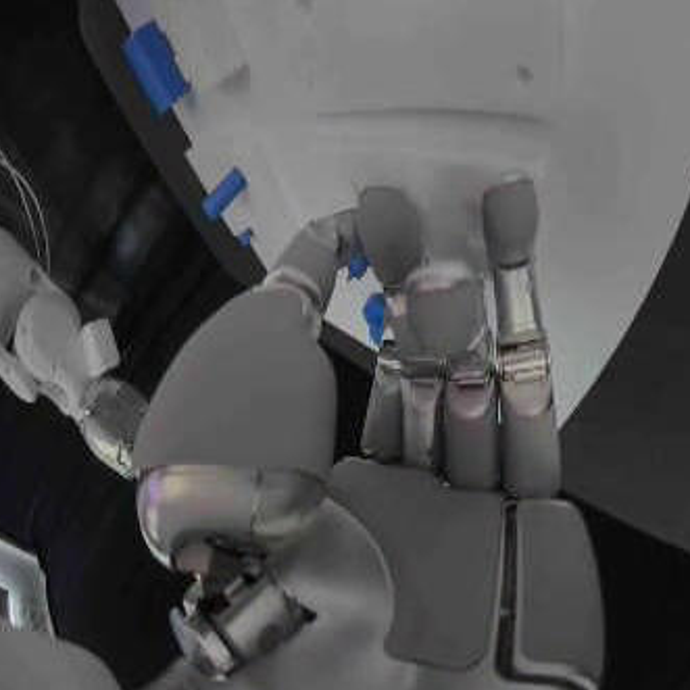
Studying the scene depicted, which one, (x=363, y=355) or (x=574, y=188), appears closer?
(x=574, y=188)

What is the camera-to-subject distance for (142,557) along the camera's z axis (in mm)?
773

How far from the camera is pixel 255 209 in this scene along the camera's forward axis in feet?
0.711

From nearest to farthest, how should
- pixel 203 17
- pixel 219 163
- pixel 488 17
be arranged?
pixel 488 17
pixel 203 17
pixel 219 163

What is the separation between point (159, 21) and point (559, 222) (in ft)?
0.854

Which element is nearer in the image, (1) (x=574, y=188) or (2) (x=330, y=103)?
(1) (x=574, y=188)

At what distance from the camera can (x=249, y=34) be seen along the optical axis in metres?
0.097

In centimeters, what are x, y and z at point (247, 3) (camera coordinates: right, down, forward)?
(-4.6, -12.0, 8.3)

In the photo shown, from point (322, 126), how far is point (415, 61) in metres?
0.063

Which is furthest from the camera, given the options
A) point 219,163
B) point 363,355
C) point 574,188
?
point 363,355

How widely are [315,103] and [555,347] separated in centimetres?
15.4

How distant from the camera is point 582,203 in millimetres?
68

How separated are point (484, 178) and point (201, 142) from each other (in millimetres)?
242

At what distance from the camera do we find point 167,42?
13.3 centimetres

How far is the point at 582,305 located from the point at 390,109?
10.4 cm

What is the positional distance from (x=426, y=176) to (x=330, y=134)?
0.169ft

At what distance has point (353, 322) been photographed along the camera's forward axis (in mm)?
287

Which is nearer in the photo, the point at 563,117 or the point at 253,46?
the point at 563,117

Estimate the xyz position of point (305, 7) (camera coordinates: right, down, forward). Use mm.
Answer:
(-16, -98, 72)

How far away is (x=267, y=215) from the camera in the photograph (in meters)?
0.210

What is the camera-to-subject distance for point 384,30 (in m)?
0.065

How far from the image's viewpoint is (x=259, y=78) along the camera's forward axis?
0.382 ft

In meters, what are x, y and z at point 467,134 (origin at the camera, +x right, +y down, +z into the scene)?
(0.042, -0.057, 0.079)
